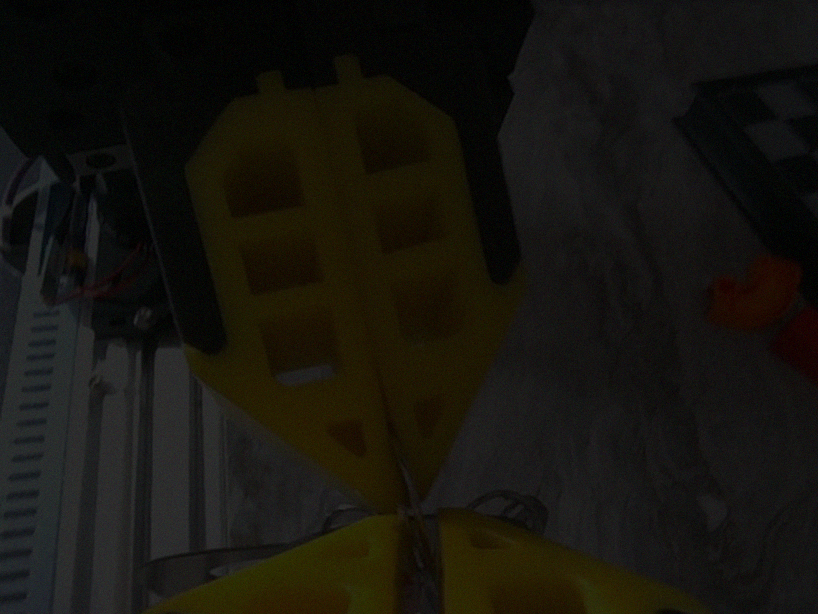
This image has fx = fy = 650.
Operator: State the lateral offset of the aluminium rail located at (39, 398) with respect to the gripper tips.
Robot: Estimate: 0.230 meters left.
